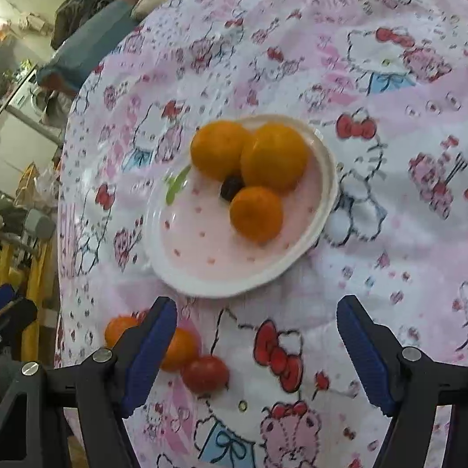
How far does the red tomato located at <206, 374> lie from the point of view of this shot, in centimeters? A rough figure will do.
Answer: Its depth is about 19 cm.
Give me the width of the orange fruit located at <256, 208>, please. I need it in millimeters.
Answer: Just about 44 mm.
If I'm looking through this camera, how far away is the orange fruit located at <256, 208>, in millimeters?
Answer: It's about 214 mm away.
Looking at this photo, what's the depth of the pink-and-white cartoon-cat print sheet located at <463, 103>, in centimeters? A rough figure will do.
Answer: Somewhere near 18 cm.
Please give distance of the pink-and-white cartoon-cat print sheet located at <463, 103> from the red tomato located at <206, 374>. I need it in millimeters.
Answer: It's about 320 mm.
